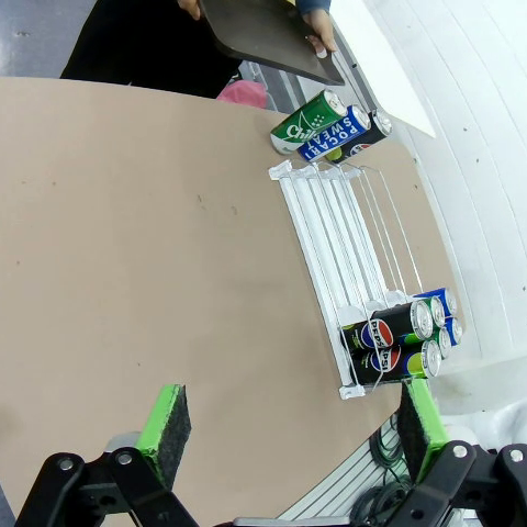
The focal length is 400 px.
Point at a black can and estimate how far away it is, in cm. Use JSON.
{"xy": [412, 317], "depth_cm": 50.1}
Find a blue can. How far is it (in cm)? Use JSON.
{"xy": [446, 295], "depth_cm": 62.5}
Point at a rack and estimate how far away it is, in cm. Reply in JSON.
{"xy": [321, 198], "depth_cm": 67.8}
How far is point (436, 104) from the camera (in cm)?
175.9
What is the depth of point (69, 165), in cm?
39.8
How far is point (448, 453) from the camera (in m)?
0.08
